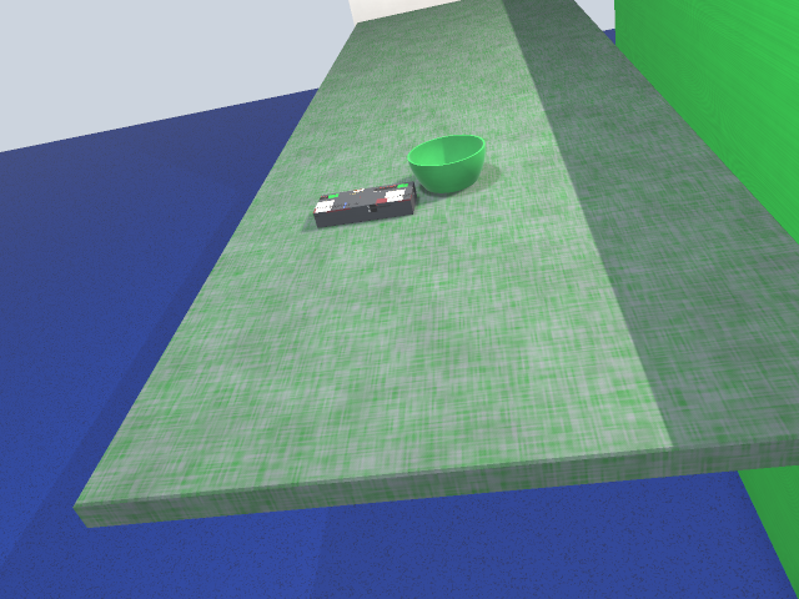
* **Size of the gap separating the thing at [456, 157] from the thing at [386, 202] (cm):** 0.8cm
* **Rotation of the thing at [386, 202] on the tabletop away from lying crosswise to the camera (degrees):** 6°
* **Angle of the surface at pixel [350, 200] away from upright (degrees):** 89°
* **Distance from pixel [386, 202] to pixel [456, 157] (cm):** 15.8cm
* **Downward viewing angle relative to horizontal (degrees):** 32°
